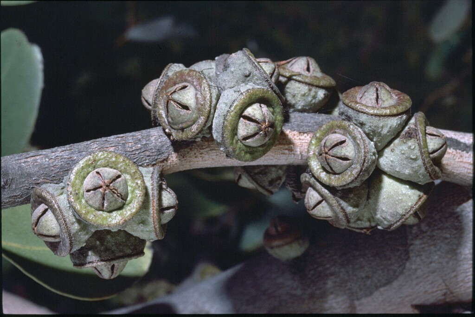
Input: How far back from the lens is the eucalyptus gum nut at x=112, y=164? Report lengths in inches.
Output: 6.4 inches.
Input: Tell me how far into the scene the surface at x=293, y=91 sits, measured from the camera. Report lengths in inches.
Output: 7.0 inches.
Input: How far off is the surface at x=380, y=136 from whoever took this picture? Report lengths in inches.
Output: 6.7 inches.
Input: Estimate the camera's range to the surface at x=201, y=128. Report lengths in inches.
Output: 6.4 inches.
